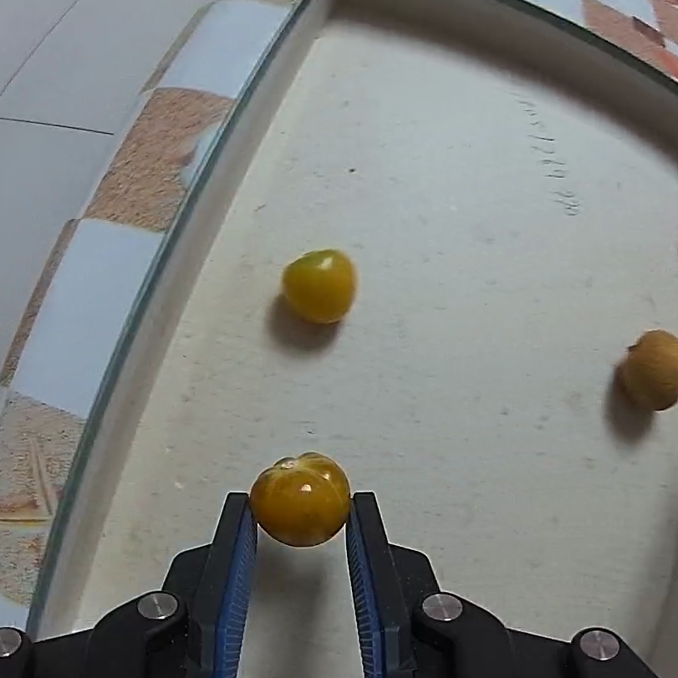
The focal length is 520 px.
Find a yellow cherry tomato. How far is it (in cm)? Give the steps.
Location: (322, 277)
Edges: (282, 286), (355, 286)
Span in pixels = 355 - 282 = 73 px
True span ~ 2.2 cm
Distance = focal length * true span / span in pixels = 520 * 2.2 / 73 = 15.7 cm
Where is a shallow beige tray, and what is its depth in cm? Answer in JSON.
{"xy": [512, 180], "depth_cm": 17.9}
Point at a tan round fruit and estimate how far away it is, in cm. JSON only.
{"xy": [656, 368], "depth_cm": 14.3}
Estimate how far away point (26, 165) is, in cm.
82.0
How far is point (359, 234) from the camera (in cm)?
17.0
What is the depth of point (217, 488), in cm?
15.0
